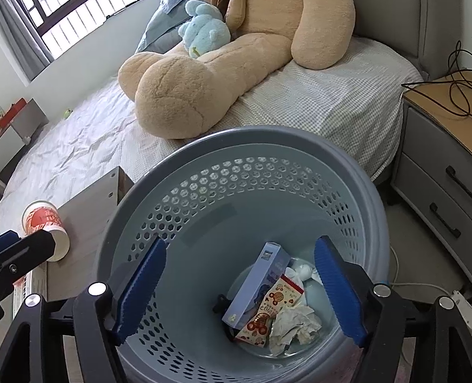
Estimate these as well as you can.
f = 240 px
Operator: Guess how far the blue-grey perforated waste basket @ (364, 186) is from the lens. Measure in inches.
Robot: About 6.2 in from the camera.
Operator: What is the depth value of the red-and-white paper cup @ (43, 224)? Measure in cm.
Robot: About 25.3 cm from the camera.
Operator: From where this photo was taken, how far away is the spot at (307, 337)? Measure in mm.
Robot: Somewhere near 296 mm.
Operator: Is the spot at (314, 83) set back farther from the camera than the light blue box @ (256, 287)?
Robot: yes
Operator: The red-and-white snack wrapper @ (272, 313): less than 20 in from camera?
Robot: yes
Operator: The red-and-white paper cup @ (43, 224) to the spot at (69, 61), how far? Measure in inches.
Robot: Somewhere around 66.8 in.
